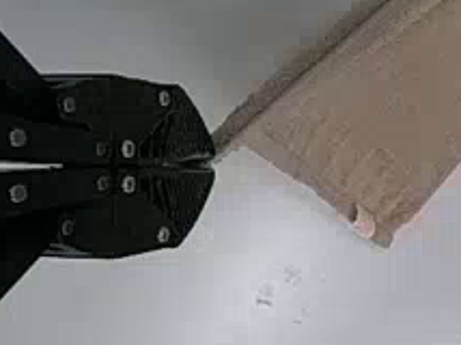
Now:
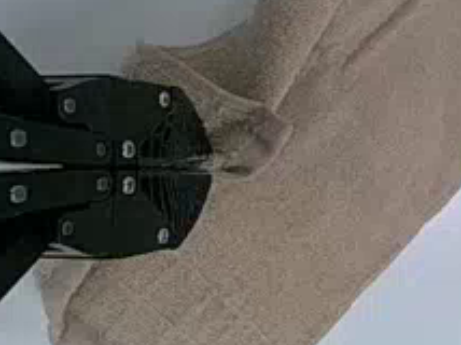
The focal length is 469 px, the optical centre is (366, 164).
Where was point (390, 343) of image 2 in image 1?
out of view
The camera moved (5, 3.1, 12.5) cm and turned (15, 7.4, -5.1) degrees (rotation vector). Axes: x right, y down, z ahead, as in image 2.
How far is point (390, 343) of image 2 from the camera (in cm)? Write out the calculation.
In image 1: out of view, so can't triangulate
Depth ~ 39.6 cm
